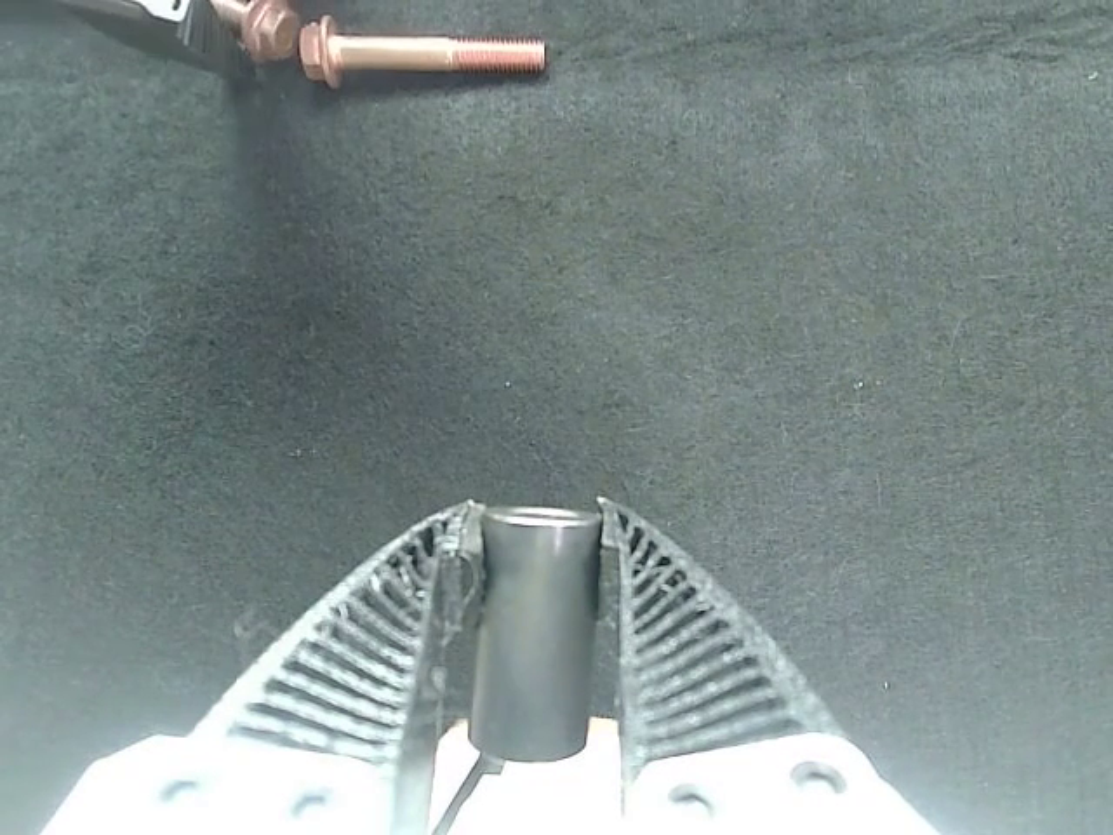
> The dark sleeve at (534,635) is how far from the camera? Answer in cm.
12.1 centimetres.
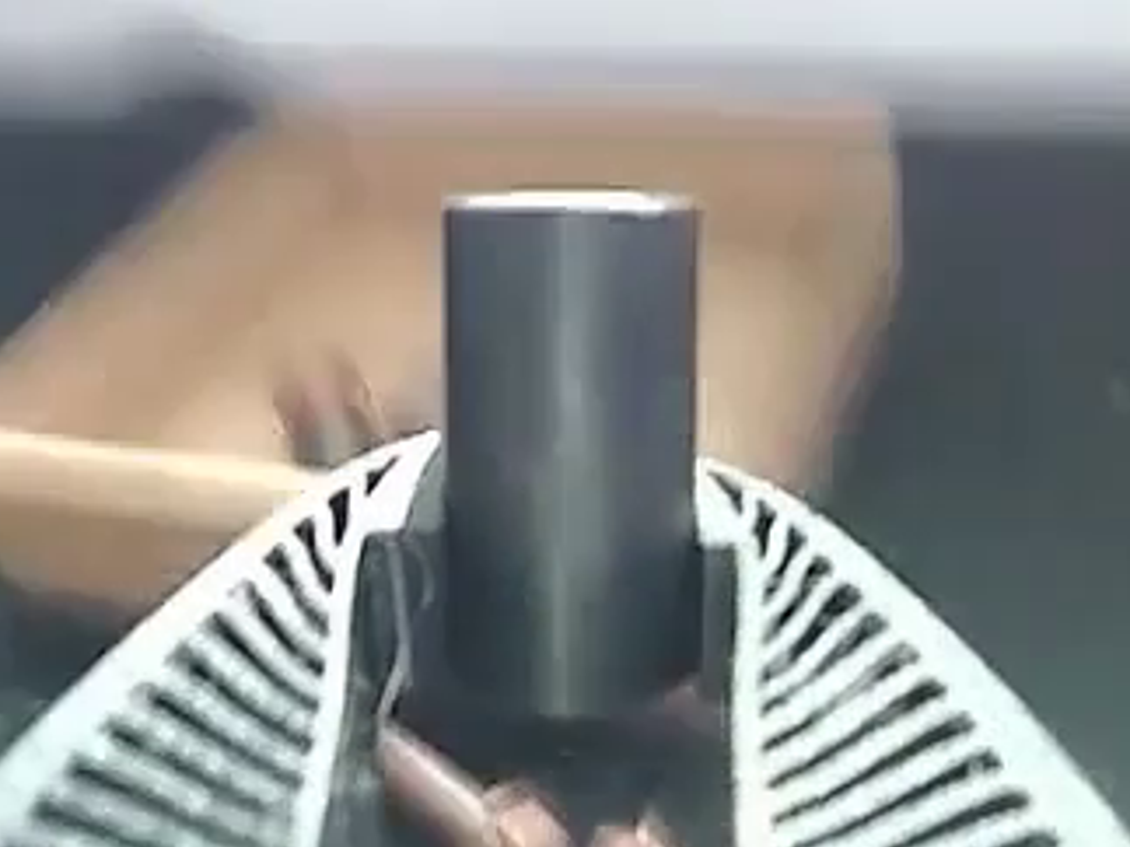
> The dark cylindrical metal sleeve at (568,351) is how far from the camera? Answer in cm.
10.8 centimetres.
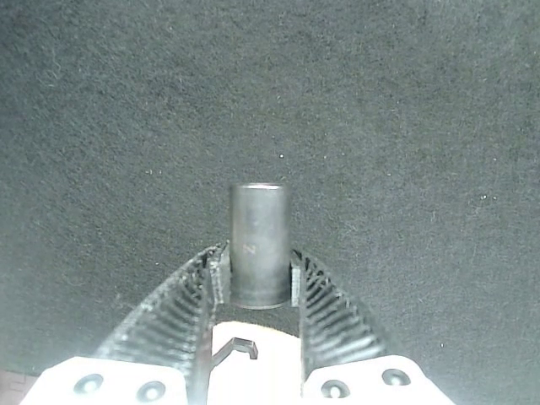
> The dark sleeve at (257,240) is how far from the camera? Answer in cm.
11.1 centimetres.
